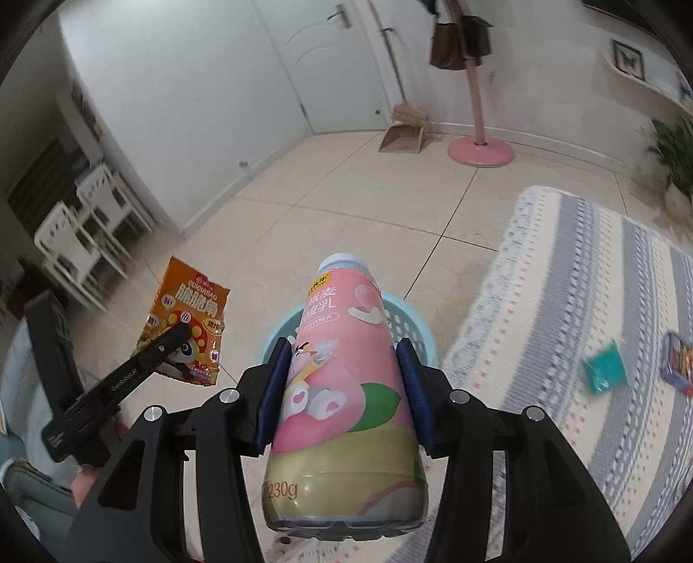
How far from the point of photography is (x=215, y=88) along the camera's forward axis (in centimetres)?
134.4

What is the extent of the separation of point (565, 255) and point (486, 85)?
1.344 meters

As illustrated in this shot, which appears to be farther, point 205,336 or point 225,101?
point 225,101

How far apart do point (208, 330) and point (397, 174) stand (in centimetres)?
122.3

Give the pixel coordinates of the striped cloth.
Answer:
(585, 303)

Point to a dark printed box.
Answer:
(680, 364)

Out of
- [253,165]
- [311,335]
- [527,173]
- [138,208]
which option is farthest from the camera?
[138,208]

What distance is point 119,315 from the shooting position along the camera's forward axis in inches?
56.30

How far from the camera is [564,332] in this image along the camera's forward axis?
20.9 centimetres

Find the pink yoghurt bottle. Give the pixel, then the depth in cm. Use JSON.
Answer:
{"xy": [342, 368], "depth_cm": 8.6}

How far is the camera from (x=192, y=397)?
79.5 cm

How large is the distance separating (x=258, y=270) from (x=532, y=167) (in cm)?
138.0

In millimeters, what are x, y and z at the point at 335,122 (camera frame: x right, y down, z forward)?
(-90, -1280, 1877)

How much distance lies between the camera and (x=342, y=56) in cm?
132.6

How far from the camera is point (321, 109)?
1.841 m

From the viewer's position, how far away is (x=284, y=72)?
164.8 centimetres

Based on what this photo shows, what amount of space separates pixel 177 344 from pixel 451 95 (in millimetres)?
1678

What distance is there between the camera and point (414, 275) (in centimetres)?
82.9

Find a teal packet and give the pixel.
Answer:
(604,373)

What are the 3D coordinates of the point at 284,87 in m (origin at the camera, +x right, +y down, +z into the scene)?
(-0.502, -1.590, 1.722)

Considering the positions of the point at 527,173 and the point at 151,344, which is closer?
the point at 151,344
